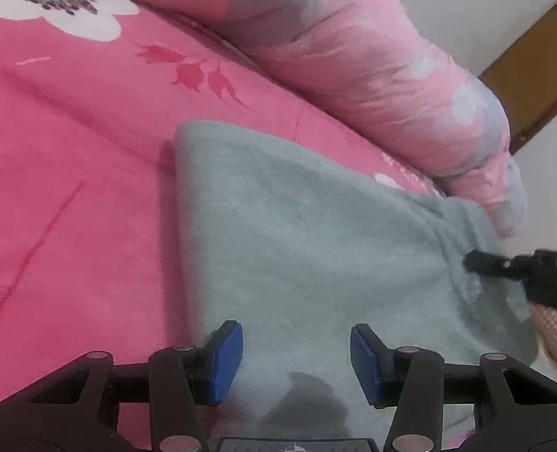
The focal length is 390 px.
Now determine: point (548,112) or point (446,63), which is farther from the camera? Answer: Point (548,112)
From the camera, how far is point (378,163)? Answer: About 66.3 cm
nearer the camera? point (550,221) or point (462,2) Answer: Point (550,221)
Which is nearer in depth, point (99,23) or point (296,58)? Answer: Point (99,23)
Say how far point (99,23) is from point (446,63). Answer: About 66.2 cm
